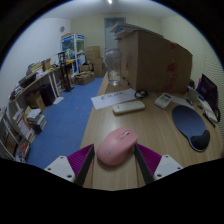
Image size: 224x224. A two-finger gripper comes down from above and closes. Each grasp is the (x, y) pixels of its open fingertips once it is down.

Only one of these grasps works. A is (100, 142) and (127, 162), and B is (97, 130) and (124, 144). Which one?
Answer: A

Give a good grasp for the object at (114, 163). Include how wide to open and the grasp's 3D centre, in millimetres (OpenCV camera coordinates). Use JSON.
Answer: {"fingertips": [[103, 138], [131, 156]], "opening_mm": 84, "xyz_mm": [11, 84, 194]}

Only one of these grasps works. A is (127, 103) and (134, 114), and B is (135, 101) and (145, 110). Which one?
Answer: A

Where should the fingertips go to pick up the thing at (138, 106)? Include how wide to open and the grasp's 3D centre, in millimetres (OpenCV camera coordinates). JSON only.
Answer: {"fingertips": [[123, 102], [135, 116]], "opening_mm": 89, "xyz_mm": [62, -12, 315]}

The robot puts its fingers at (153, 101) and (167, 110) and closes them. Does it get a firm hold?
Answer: No

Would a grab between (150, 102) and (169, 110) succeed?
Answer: No

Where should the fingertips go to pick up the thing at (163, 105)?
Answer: [[157, 96], [171, 105]]

